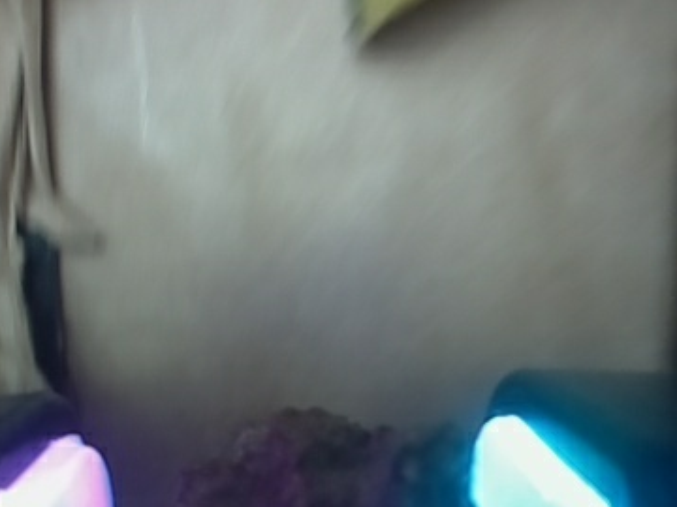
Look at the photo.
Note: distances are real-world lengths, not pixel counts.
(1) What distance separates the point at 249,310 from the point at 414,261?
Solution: ~2.7 centimeters
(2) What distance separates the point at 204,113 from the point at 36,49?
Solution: ~2.7 centimeters
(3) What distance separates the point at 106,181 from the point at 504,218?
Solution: ~6.4 centimeters
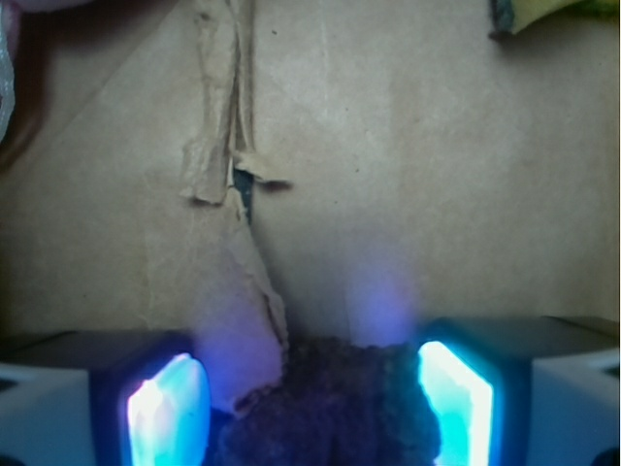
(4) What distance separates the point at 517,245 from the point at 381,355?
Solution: ~3.6 centimeters
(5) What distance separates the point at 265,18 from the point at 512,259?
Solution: ~6.8 centimeters
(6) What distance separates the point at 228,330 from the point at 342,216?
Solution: ~3.1 centimeters
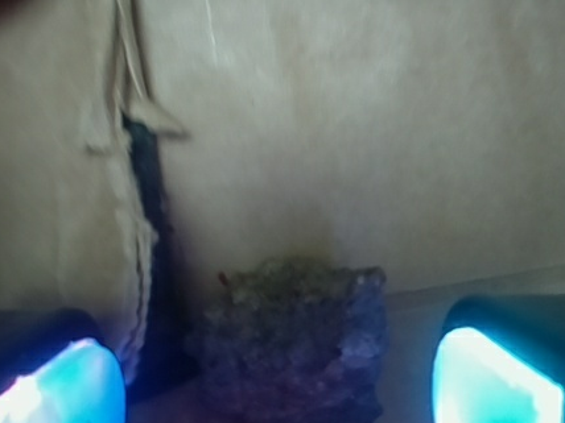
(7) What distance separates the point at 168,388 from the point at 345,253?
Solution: ~4.9 centimeters
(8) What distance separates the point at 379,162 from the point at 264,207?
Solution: ~2.6 centimeters
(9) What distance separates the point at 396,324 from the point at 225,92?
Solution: ~6.4 centimeters
